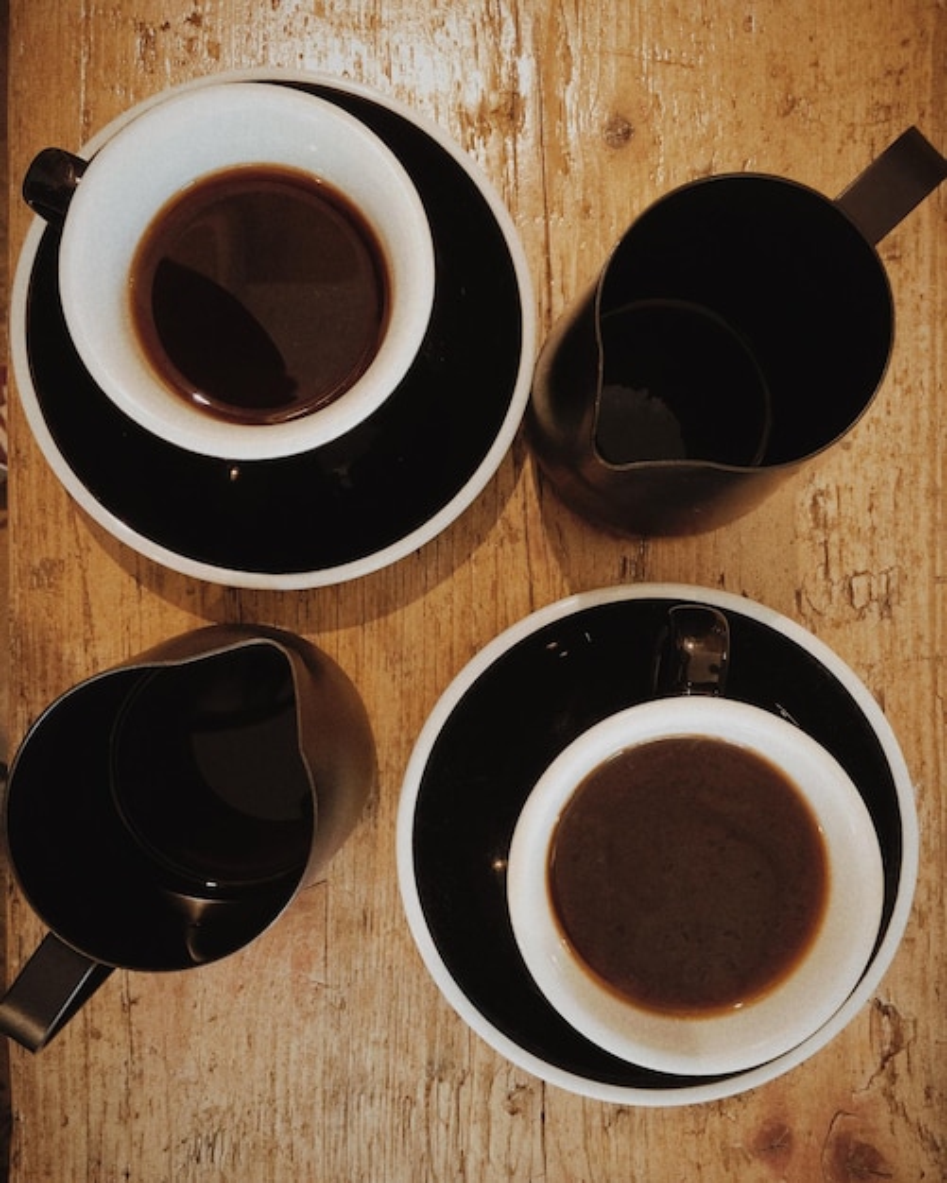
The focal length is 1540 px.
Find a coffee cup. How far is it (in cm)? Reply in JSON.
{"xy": [696, 877], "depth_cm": 41.1}
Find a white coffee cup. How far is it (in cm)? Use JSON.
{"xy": [176, 169], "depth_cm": 38.5}
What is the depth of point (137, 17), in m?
0.442
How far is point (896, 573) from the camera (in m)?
0.452
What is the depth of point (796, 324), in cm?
43.0
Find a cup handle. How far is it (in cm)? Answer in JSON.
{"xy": [692, 652], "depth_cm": 38.7}
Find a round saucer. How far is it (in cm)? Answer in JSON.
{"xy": [341, 475], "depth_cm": 41.4}
